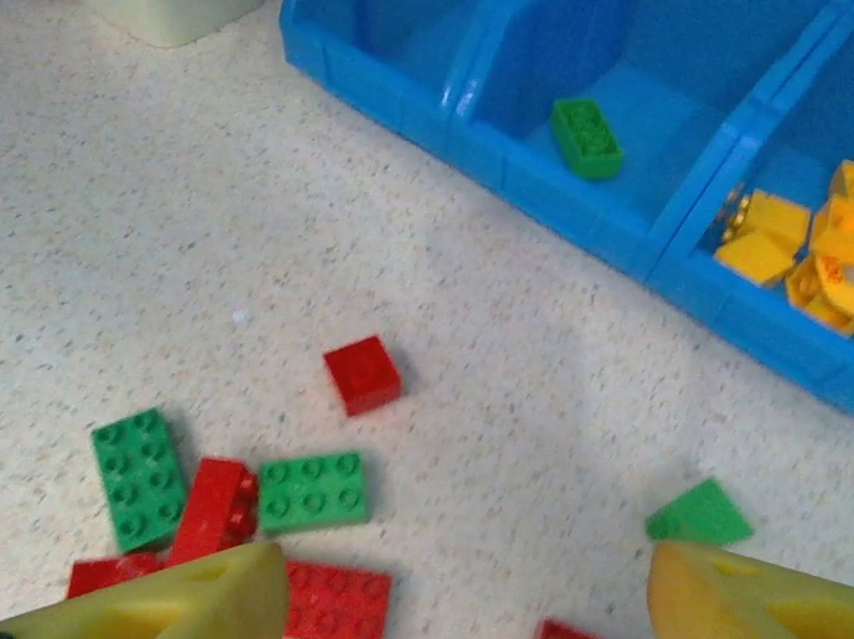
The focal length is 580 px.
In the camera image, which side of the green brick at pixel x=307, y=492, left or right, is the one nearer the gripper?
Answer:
Right.
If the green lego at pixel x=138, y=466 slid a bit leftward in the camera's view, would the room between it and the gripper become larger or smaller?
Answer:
Larger.
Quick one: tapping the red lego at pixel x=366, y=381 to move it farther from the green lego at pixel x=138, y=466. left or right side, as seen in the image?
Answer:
Left.
